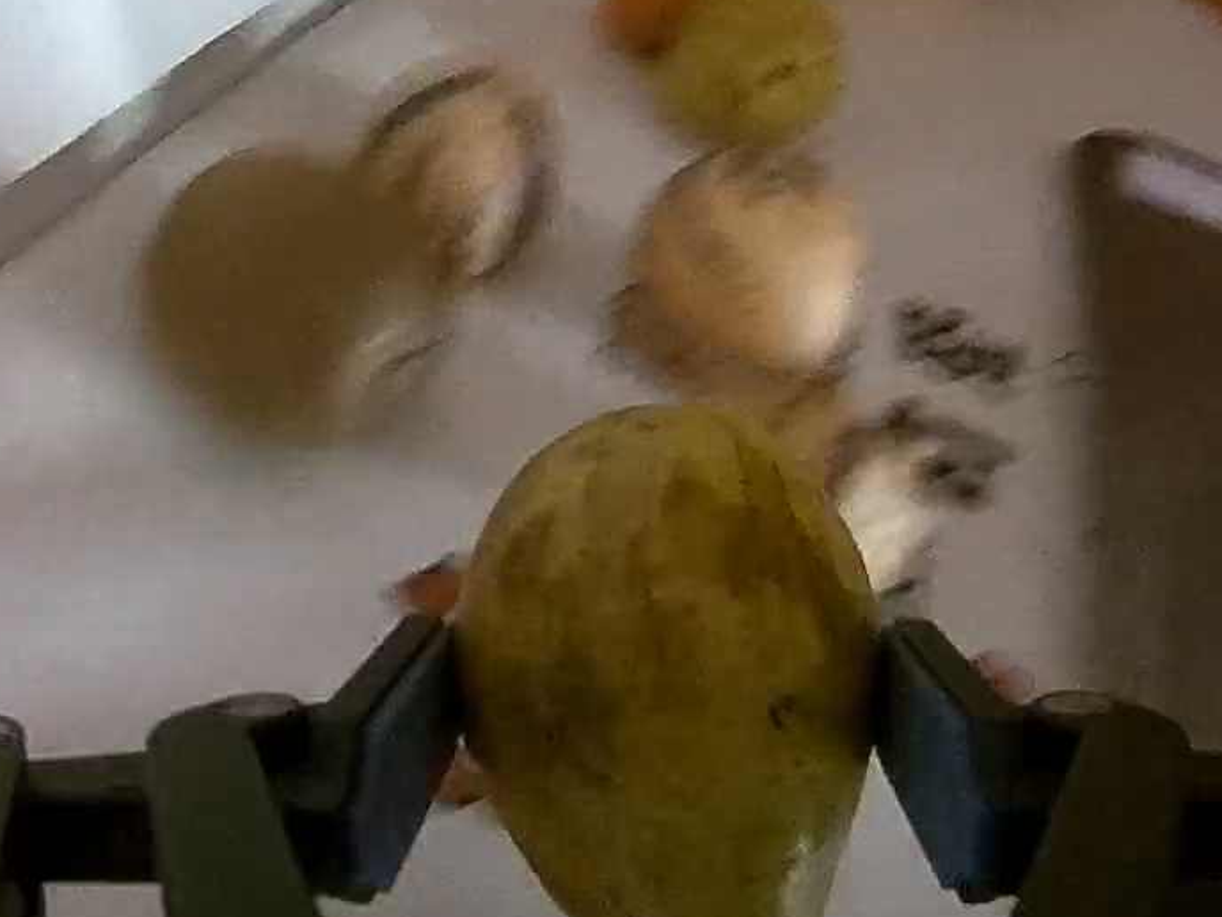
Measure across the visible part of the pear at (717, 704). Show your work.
True span ≈ 4.3 cm
Edge pixels: (464, 704), (871, 704)
Apparent span = 871 - 464 = 407 px
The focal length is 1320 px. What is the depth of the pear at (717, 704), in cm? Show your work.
Distance from the camera = focal length * true span / apparent span = 1320 * 4.3 / 407 = 13.9 cm
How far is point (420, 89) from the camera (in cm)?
29.2
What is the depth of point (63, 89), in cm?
21.9
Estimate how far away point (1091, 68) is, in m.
0.55
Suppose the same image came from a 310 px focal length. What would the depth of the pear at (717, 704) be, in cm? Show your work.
Distance from the camera = focal length * true span / apparent span = 310 * 4.3 / 407 = 3.3 cm
